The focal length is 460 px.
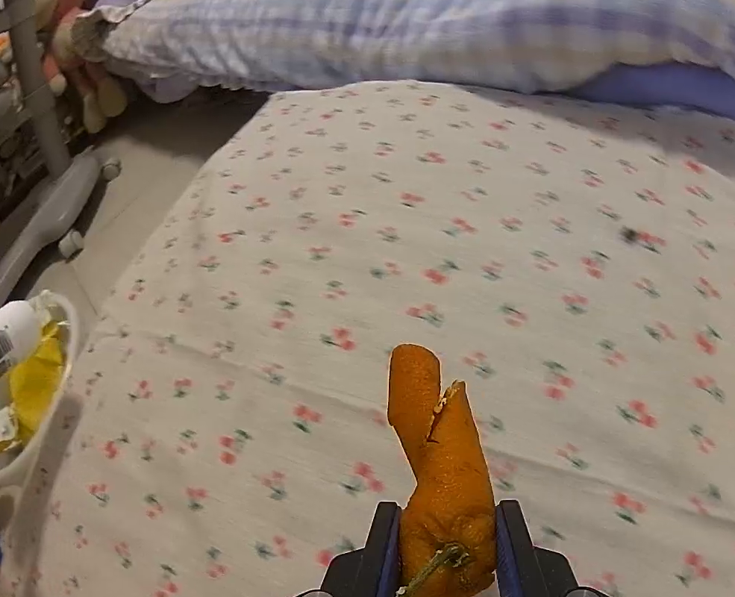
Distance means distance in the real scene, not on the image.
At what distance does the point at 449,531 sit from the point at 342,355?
0.146 meters

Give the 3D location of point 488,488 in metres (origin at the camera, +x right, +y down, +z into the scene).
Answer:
(0.029, 0.046, 0.104)

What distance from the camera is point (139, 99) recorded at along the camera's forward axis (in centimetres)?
141.4

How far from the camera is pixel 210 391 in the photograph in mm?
238

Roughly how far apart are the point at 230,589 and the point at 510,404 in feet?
0.506

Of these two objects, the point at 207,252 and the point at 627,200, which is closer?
the point at 627,200

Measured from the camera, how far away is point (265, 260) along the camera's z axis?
0.952ft

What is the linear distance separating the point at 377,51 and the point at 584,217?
13.01 inches

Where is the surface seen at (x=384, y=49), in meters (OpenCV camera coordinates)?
(0.006, -0.273, 0.451)

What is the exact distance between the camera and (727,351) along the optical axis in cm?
18.6

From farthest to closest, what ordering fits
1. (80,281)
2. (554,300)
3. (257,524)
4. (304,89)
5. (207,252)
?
(80,281), (304,89), (207,252), (554,300), (257,524)

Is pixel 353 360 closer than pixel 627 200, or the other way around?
pixel 353 360

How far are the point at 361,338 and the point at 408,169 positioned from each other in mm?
142

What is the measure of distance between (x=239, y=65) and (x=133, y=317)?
0.540 m

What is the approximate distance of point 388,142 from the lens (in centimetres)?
34.5

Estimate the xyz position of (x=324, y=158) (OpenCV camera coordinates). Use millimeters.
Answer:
(-36, -110, 349)

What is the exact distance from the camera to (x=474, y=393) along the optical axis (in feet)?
0.666

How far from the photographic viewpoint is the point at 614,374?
0.192 metres

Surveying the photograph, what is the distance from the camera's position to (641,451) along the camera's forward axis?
0.543 feet

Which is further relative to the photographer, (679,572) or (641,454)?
(641,454)

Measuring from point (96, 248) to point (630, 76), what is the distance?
43.13 inches

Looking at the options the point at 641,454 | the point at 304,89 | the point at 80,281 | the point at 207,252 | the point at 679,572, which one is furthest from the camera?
the point at 80,281

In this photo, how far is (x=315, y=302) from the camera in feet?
0.847
